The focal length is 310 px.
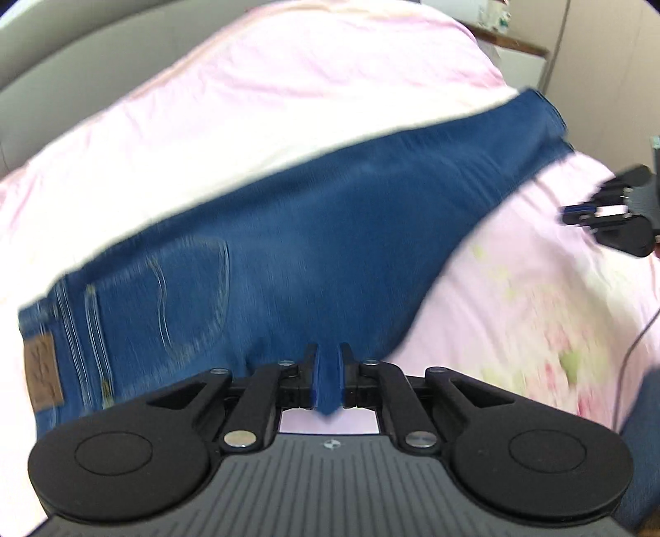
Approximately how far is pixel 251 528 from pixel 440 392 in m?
0.07

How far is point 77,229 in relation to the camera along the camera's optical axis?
1.072ft

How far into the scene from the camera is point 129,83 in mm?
594

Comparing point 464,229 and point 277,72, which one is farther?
point 277,72

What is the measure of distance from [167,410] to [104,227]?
39.2 cm

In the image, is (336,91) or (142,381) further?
(336,91)

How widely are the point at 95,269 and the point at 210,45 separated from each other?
660 millimetres

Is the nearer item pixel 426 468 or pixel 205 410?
pixel 426 468

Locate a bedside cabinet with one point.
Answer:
(516, 50)

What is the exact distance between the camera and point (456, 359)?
10.17 inches

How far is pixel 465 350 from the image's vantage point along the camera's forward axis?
26.5 centimetres

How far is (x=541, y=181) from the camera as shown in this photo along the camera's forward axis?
0.38 metres

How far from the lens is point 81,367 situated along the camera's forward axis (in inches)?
8.97

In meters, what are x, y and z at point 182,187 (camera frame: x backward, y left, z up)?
(-0.364, 0.205, 0.118)

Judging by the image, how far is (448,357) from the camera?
0.26 metres

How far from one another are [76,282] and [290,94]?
0.45m

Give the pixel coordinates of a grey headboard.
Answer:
(62, 74)

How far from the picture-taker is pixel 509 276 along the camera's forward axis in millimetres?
308

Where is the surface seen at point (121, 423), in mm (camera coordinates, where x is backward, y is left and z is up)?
(-55, 52, -37)

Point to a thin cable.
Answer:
(635, 343)
